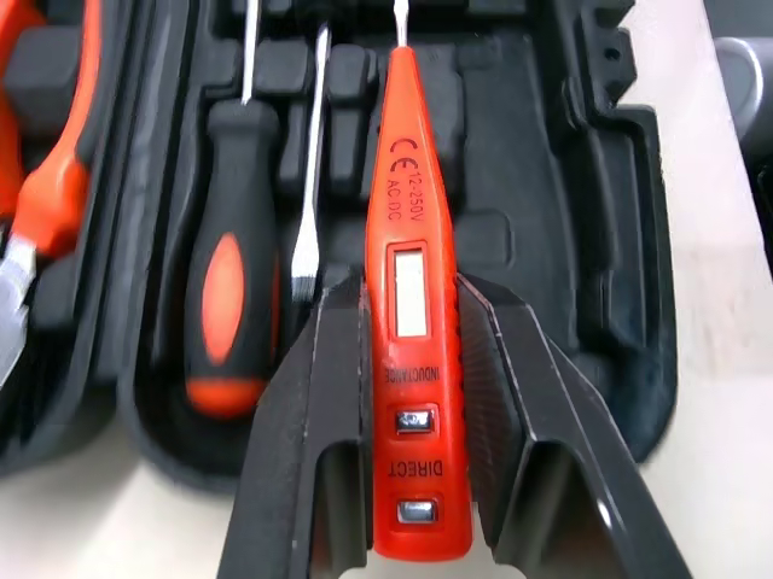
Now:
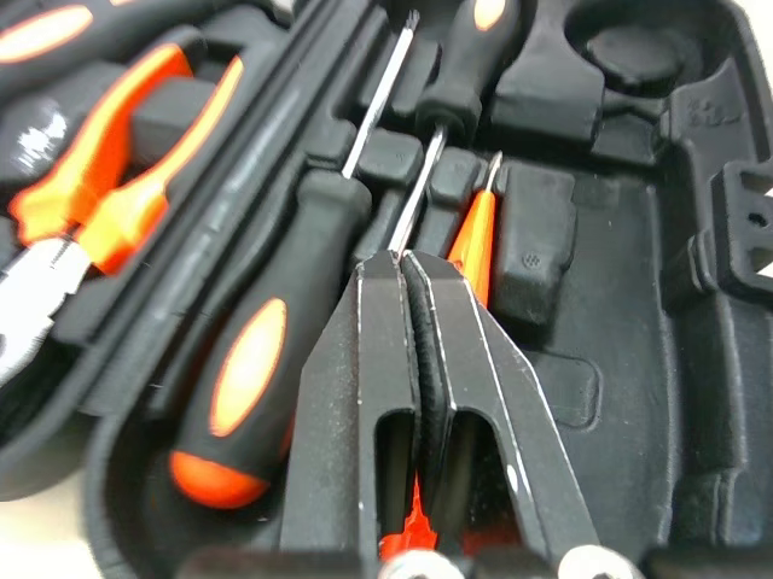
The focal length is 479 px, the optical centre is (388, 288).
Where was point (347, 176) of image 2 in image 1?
[248, 101]
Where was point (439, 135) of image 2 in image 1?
[323, 33]
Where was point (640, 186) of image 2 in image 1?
[517, 36]
